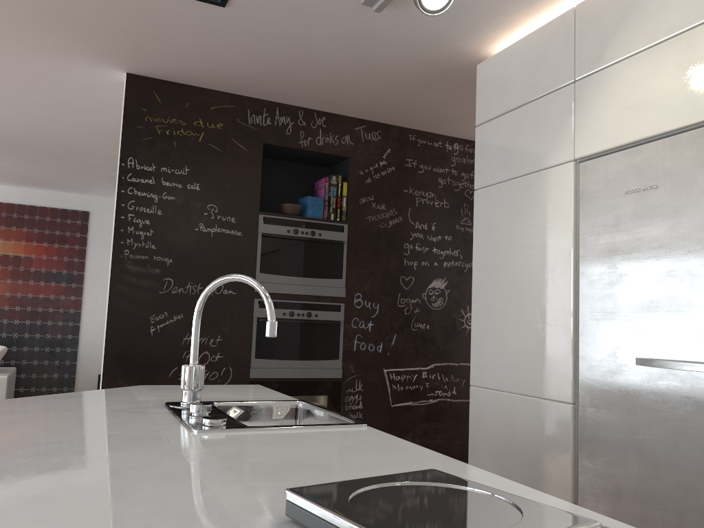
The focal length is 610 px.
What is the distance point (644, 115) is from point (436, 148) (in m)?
2.23

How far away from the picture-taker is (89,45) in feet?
10.1

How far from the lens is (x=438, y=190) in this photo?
4201 millimetres

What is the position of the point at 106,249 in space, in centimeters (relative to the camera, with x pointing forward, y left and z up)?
(701, 282, 17)

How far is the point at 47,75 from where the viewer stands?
11.4 feet

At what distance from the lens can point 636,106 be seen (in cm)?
208

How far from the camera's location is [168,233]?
342 centimetres

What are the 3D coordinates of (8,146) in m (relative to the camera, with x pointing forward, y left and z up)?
(5.03, 2.83, 0.97)

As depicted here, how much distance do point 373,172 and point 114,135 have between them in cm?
205

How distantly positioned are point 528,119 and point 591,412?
1213 millimetres

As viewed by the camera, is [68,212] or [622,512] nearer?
[622,512]

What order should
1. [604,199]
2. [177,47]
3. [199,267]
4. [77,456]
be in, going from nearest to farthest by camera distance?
1. [77,456]
2. [604,199]
3. [177,47]
4. [199,267]

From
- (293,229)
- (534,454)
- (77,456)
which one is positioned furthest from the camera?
(293,229)

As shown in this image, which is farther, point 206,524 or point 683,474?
point 683,474

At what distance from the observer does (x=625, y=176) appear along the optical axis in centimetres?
211

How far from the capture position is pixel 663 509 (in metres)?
1.88

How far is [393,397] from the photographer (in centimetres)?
394

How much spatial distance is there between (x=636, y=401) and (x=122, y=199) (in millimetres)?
2681

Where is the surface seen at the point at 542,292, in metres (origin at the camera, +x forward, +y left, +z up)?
(2.42, -0.76, -0.11)

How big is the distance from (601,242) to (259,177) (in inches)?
83.4

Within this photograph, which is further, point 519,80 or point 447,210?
point 447,210

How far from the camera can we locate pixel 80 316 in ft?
22.4

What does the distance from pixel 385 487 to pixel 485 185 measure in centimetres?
215
